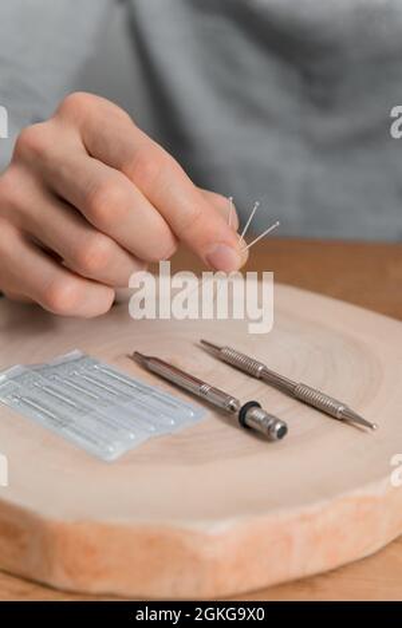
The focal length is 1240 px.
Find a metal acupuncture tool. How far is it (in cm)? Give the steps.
Pixel: (287, 384)
Edges: (201, 342), (375, 429)
Size in pixels = sqrt((375 - 201)^2 + (429 - 342)^2) = 195 px
True size ≈ 7.8 cm
Distance = focal length * true size / size in pixels = 1240 * 7.8 / 195 = 49.6 cm
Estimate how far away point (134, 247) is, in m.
0.521
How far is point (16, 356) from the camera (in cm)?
53.1
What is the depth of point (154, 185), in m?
0.515
